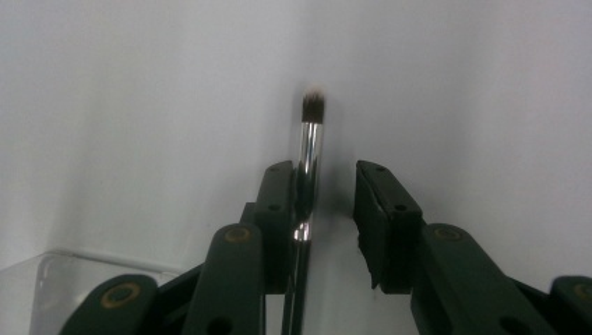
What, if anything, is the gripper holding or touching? The brush is between the open fingers, right up against the left one, but it isn't clamped by both.
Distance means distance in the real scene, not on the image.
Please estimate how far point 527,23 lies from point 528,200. 65 millimeters
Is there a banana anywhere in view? No, there is no banana in view.
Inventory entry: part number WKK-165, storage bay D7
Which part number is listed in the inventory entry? WKK-165
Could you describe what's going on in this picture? Two dark gripper fingers reach in from the bottom of the view, on either side of a slim brush with a shiny metal ferrule and dark bristles. The background is a plain pale grey-white surface, and part of a clear plastic container shows in the lower left corner.
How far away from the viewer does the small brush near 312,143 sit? 109 millimeters
